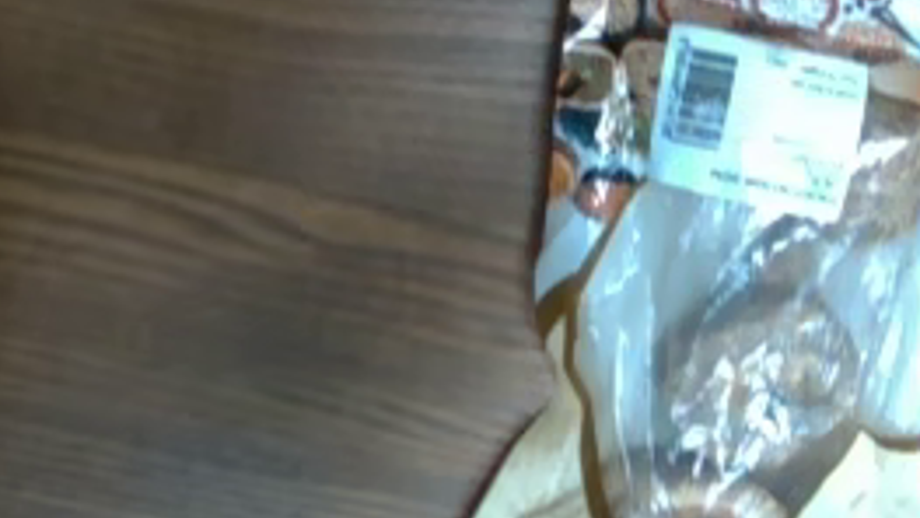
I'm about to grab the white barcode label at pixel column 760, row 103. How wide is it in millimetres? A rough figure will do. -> 50mm
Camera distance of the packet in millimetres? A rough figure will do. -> 283mm
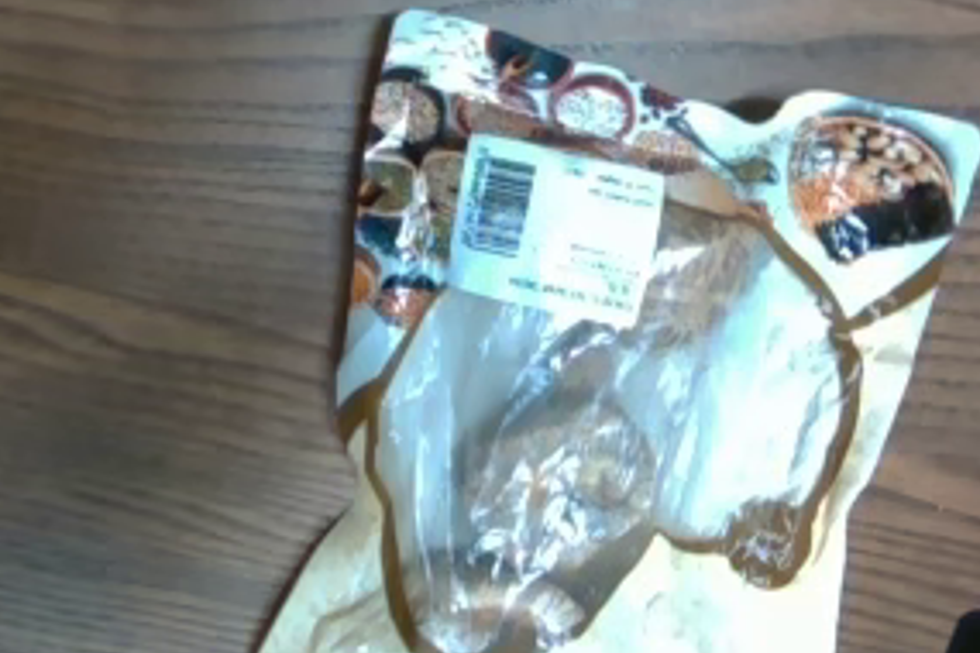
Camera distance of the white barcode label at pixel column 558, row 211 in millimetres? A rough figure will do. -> 275mm
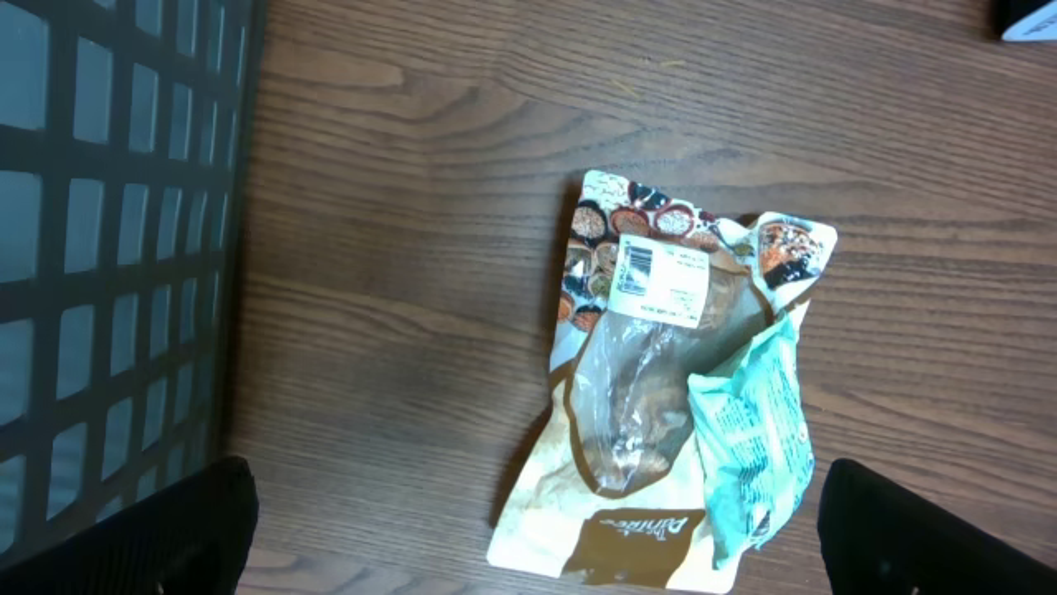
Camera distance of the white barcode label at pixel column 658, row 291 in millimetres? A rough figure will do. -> 275mm
